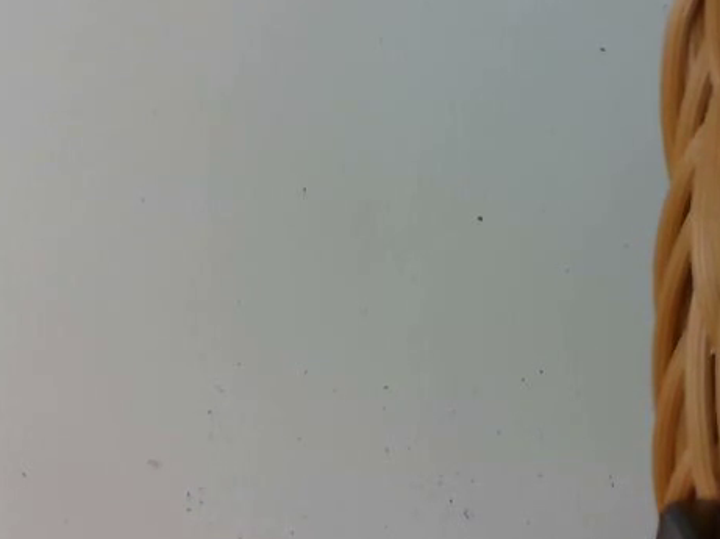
Using depth, how far is the spot at pixel x=625, y=163 from the spot at pixel x=372, y=538? Give it in cm. -> Close to 13.3 centimetres.
how far away is the spot at pixel x=311, y=514 from the camera in this shot
Give it in cm. -> 25.1 centimetres.
camera to the spot at pixel x=372, y=538 distance pls
Give it in cm. -> That's 25.5 centimetres.
How much distance separates the camera from the spot at pixel x=625, y=163? Give it in cm. -> That's 28.6 centimetres.
Please report the distance between the lens and the spot at pixel x=242, y=214. Give it in cm. -> About 25.0 centimetres from the camera.
